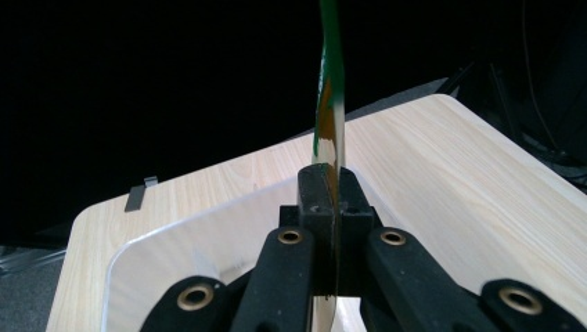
**How far away does the spot at (x=241, y=206) sit from the point where this was shot, in centimetres? Roughly is fine.**
29 cm.

**How far off is the spot at (x=176, y=169) from whoever took this picture, in centimetres? Roughly is fine.**
99 cm.

**What is the depth value of the spot at (x=470, y=176), in centimetres? Roughly is fine.**
38 cm.

**How far are the spot at (x=176, y=169) and the spot at (x=572, y=100) from each other, in centimetres? Roughly is fine.**
140 cm.

**Please tell me the depth of the spot at (x=266, y=173) as seen from the camera. Report lengths in centimetres. Roughly is fine.**
43 cm.

